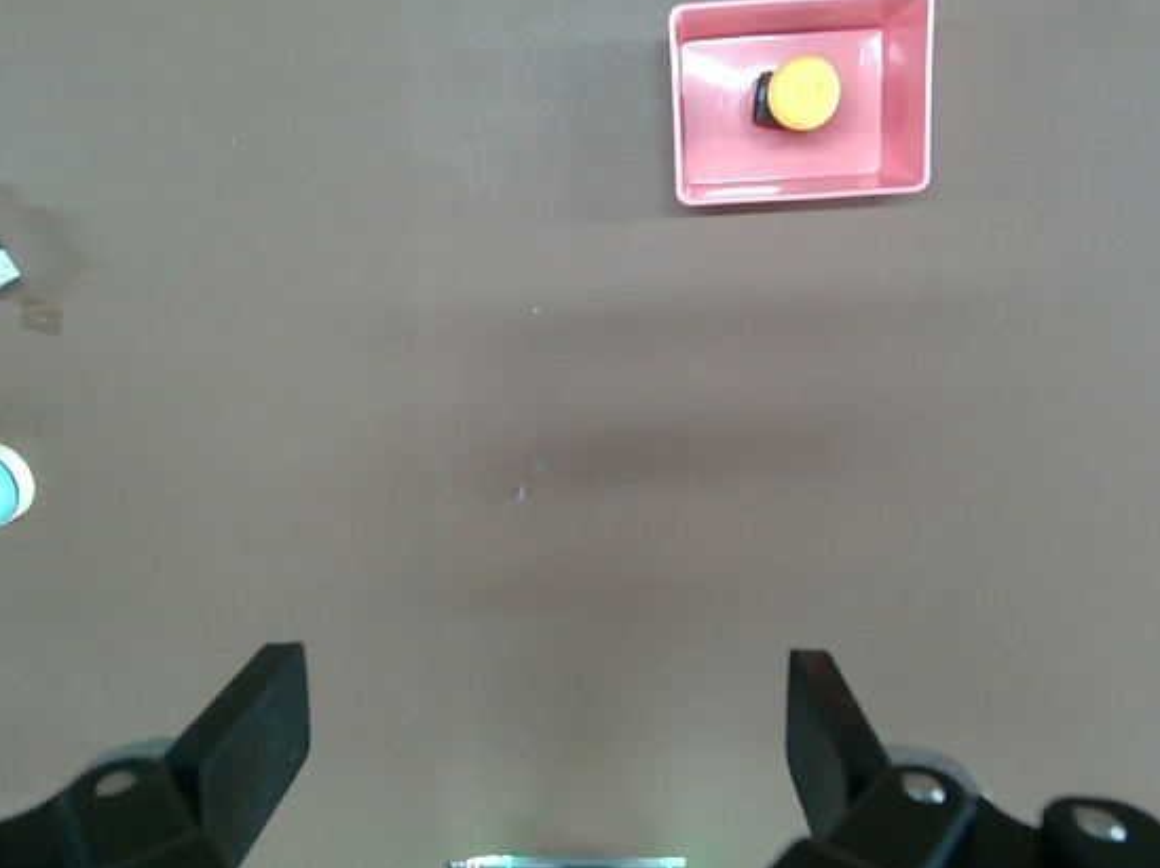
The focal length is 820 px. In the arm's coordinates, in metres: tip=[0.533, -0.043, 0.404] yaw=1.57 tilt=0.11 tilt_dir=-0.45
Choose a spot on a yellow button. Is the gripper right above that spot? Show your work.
Yellow button: at (803, 89)
Where the gripper would land: (616, 331)
Error right in the picture ≈ 0.105 m
Error up in the picture ≈ 0.146 m
Picture right, in the arm's axes = (cos(yaw), sin(yaw)) = (cos(1.57), sin(1.57)) = (0.001, 1.000)
Picture up, in the arm's axes = (-sin(yaw), cos(yaw)) = (-1.000, 0.001)
Move = error right × picture right + error up × picture up = 0.105 × (0.001, 1.000) + 0.146 × (-1.000, 0.001) = (-0.146, 0.105) m
Goal = tip + move = (0.533, -0.043) + (-0.146, 0.105) = (0.387, 0.062) m
Distance to move = √((-0.146)² + 0.105²) = 0.180 m
Lined up (within 0.02 m)? 0.180 ≥ 0.02, so no
